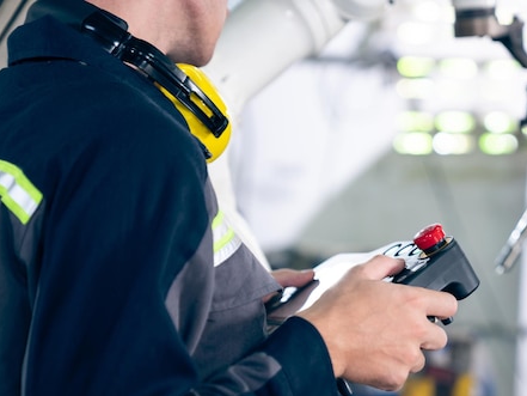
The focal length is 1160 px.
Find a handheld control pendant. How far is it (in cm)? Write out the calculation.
Position in the image: (420, 272)
Edges: (269, 308), (465, 257)
Size in pixels = sqrt((465 - 269)^2 + (308 - 257)^2) = 203 px
Actual size ≈ 21.0 cm
Depth = focal length * actual size / size in pixels = 1160 * 21.0 / 203 = 120.0 cm
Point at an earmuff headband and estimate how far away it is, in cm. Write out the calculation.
Position in the image: (153, 67)
Edges: (89, 16), (227, 126)
Size in pixels = sqrt((227 - 89)^2 + (126 - 16)^2) = 176 px
Actual size ≈ 17.1 cm
Depth = focal length * actual size / size in pixels = 1160 * 17.1 / 176 = 112.7 cm
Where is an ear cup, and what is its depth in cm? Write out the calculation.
Position in the image: (192, 119)
Edges: (183, 64), (219, 156)
Size in pixels = sqrt((219 - 183)^2 + (156 - 64)^2) = 99 px
Actual size ≈ 10.6 cm
Depth = focal length * actual size / size in pixels = 1160 * 10.6 / 99 = 124.2 cm
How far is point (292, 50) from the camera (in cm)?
160.0
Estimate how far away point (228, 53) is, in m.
1.561
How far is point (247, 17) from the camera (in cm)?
157.5
